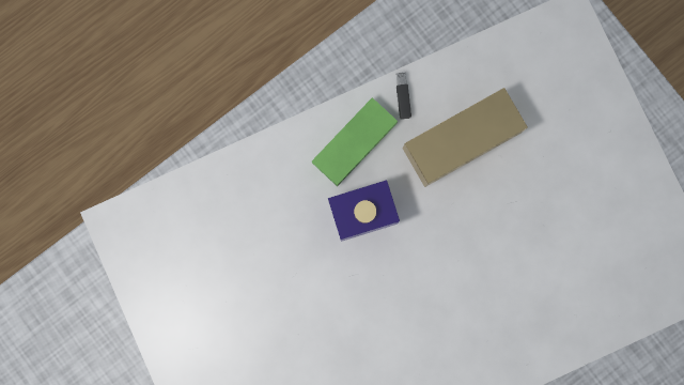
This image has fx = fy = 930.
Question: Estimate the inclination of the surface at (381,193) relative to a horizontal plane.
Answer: 0 deg

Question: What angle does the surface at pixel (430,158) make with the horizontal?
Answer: 0 deg

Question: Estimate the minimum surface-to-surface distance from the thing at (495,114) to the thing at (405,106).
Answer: 0.027 metres

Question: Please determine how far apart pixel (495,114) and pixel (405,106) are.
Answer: 0.109 metres

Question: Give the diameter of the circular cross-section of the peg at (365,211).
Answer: 0.025 metres

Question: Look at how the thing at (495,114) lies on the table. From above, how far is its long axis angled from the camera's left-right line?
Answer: 29 deg

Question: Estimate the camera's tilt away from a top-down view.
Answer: 5 deg

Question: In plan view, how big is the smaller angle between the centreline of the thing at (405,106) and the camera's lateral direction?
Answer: 84 deg

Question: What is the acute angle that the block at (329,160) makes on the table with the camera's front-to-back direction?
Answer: 48 deg

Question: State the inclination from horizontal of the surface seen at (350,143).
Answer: 0 deg

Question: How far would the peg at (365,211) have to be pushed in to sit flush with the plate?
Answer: 0.011 metres

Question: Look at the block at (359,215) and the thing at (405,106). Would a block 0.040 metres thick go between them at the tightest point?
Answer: yes

